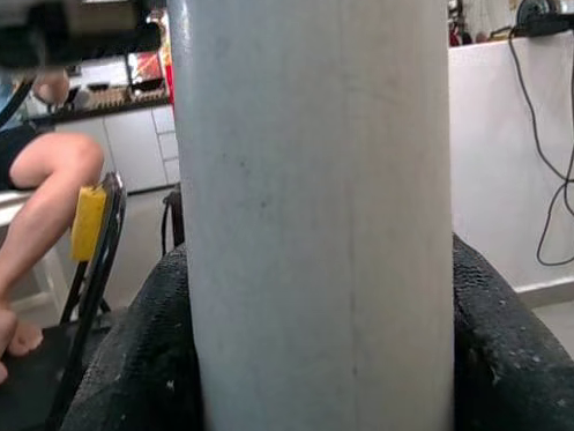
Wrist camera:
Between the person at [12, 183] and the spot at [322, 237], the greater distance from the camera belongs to the person at [12, 183].
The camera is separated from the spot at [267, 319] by 6 centimetres.
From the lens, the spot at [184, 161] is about 6 centimetres away.
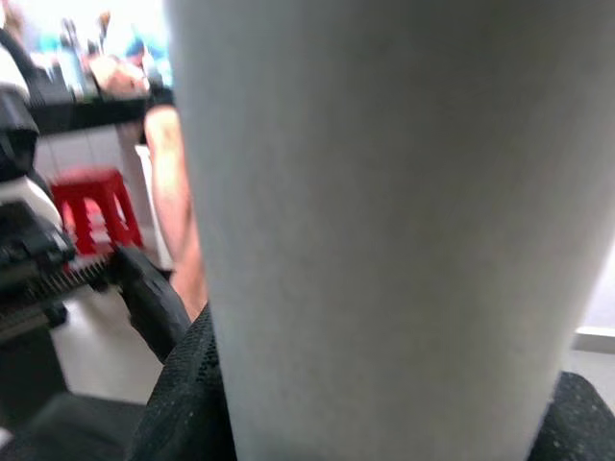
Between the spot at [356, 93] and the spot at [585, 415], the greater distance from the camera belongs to the spot at [585, 415].
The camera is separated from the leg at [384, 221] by 4 centimetres.
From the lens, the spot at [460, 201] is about 4 centimetres away.
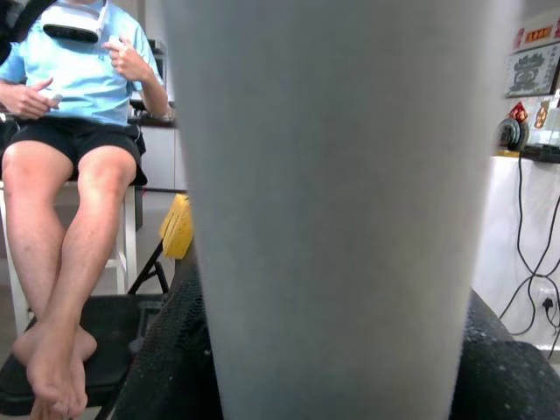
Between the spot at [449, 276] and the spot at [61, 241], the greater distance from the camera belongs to the spot at [61, 241].
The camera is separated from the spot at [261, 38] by 4 centimetres.
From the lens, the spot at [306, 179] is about 5 centimetres away.
